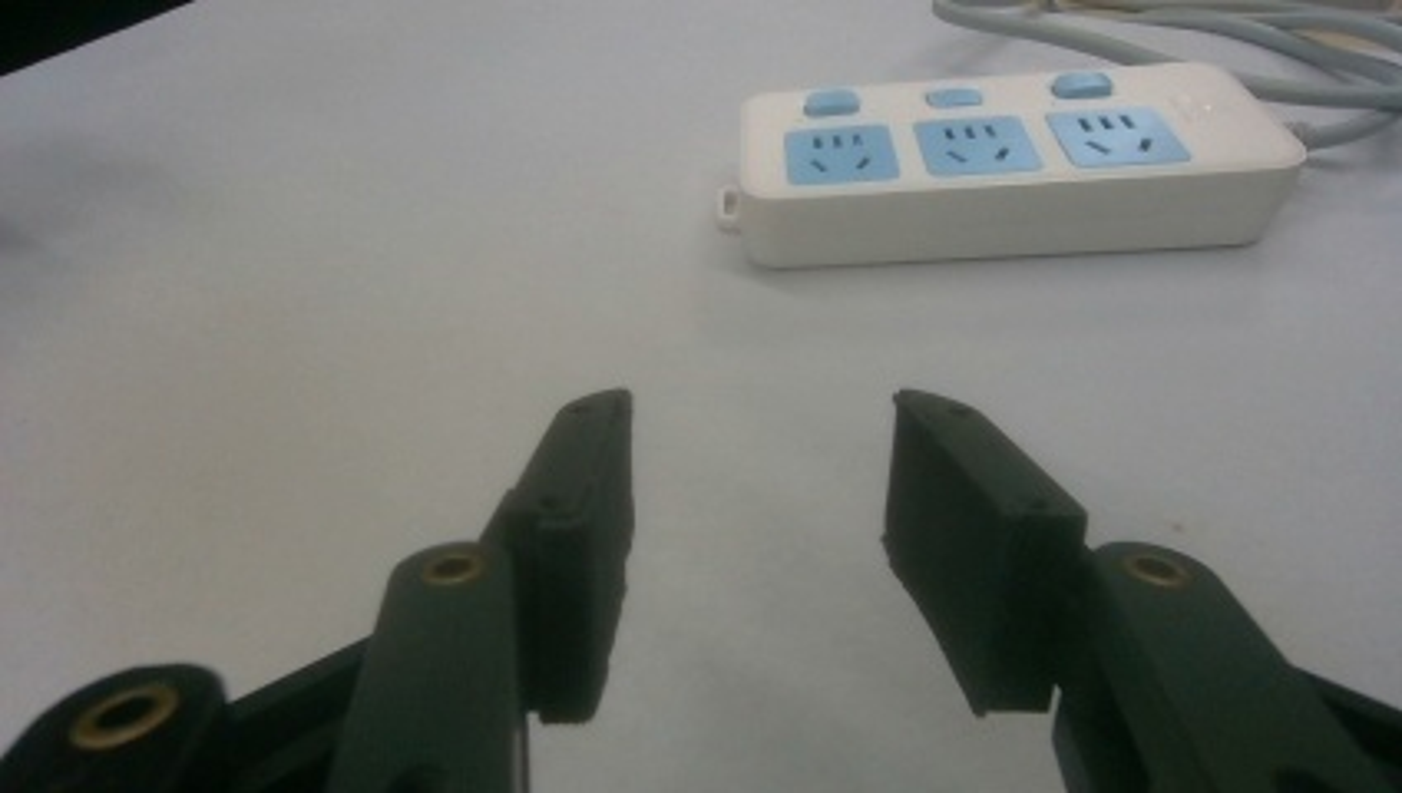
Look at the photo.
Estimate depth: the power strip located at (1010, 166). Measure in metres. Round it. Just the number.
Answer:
0.21
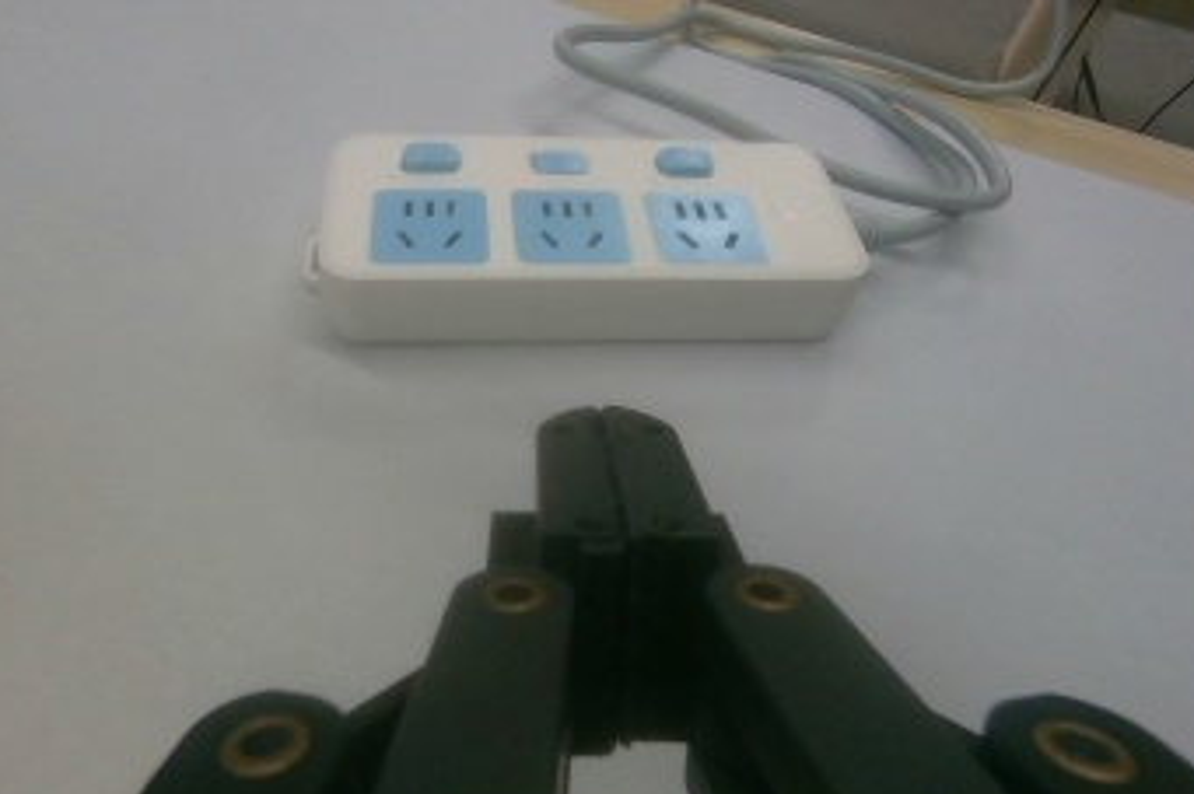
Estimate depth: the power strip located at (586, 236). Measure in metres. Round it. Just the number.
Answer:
0.23
